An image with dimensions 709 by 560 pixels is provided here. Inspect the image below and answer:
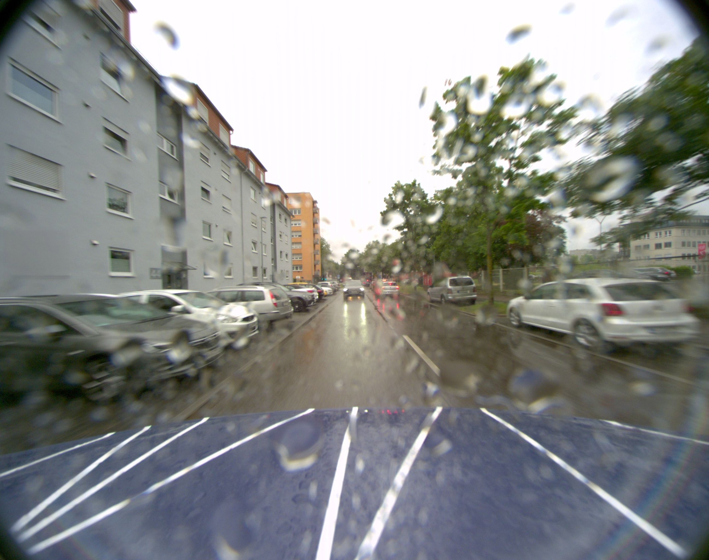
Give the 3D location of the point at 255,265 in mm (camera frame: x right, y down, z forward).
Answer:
(-10499, -1753, 26046)

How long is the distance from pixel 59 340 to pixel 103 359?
68 centimetres

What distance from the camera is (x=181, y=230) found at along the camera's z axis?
15.4 metres

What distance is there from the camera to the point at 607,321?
4681 millimetres

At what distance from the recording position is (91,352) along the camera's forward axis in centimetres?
333

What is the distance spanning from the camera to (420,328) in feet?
27.5

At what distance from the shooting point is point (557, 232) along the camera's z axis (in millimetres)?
17816

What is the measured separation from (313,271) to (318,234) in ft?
50.7

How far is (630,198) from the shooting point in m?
7.85

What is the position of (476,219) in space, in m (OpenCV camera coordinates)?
(11.08, -5.78, 22.80)

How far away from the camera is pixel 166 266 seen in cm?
1378

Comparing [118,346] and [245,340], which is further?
[245,340]

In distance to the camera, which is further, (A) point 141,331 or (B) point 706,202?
(B) point 706,202

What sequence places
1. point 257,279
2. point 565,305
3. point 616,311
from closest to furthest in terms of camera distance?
1. point 616,311
2. point 565,305
3. point 257,279

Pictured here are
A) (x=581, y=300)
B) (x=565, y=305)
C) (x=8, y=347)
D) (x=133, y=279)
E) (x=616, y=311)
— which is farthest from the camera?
(x=133, y=279)

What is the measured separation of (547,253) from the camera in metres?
20.2

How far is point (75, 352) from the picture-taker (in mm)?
3267

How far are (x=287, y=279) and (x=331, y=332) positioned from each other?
31.2 metres

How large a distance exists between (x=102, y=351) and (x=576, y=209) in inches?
487

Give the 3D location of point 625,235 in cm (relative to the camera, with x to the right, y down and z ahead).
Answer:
(1079, -191, 995)

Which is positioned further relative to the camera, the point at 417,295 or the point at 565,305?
the point at 417,295

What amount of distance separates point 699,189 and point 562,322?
20.4 ft

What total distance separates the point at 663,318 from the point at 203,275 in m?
20.5
